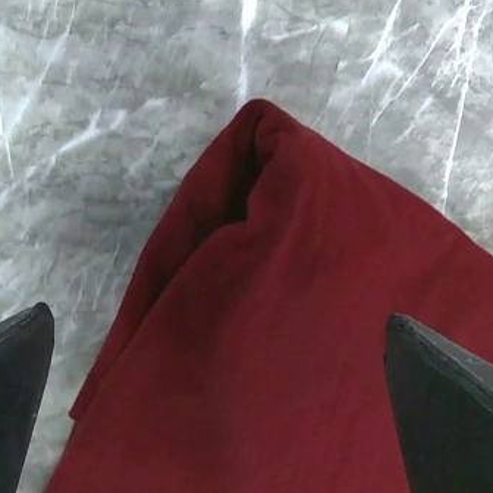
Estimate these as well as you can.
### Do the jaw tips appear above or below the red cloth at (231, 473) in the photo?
Above.

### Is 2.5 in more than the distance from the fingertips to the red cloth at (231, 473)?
No.

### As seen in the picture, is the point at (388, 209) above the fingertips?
Yes.

